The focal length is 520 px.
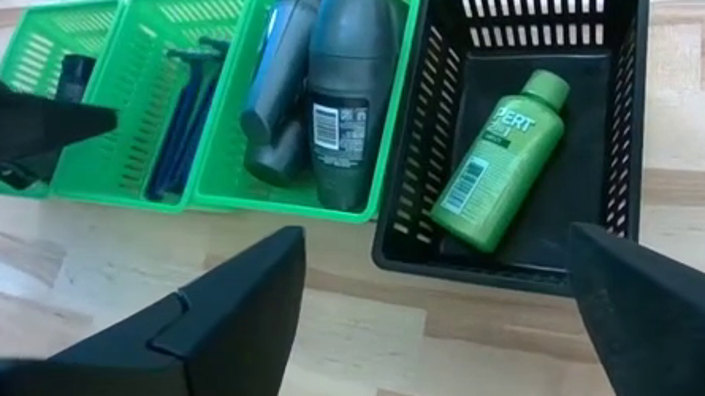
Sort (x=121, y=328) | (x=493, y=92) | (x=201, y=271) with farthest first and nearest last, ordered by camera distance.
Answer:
(x=201, y=271) > (x=493, y=92) > (x=121, y=328)

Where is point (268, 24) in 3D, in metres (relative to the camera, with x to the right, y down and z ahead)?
(-0.045, -0.095, 0.281)

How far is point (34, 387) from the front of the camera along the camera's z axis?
40 mm

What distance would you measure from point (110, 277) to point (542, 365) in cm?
29.4

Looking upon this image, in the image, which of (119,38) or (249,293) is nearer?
(249,293)

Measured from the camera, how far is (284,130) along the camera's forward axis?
0.956 feet

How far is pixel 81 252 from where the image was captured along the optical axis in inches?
15.76

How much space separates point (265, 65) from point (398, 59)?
6.8 cm

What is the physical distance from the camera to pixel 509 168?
25.1 centimetres

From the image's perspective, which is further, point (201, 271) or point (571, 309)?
point (201, 271)

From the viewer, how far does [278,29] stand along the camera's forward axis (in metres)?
0.27

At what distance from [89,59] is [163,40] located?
0.230ft

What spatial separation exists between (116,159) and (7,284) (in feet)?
0.48

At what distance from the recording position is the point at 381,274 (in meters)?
0.29

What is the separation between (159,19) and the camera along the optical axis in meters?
0.38

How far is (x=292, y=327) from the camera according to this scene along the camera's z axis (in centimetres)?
9.9

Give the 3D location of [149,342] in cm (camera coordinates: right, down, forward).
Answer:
(-2.4, 1.7, 6.4)

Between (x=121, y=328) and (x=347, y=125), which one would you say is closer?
(x=121, y=328)

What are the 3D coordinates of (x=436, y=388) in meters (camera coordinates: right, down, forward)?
(0.043, 0.096, 0.264)

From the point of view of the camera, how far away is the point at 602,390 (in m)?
0.23

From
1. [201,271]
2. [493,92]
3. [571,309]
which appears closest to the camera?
[571,309]

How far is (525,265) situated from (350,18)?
0.15m

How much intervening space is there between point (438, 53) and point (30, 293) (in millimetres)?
348
